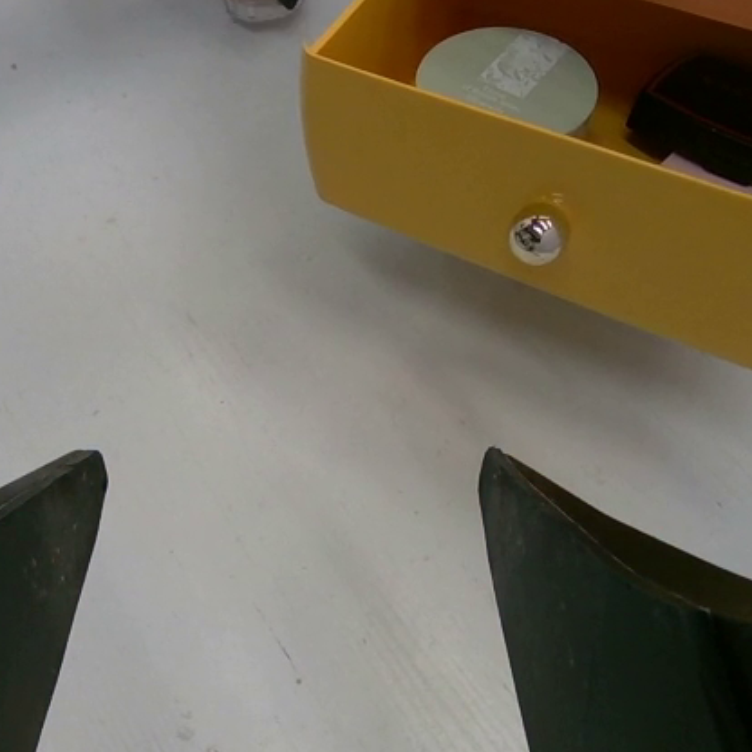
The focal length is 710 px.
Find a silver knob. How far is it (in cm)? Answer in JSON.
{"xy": [530, 237], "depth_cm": 26.5}
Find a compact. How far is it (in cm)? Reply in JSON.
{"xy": [510, 75], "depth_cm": 29.7}
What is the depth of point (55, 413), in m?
0.402
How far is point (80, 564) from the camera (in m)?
0.138
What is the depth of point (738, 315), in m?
0.259
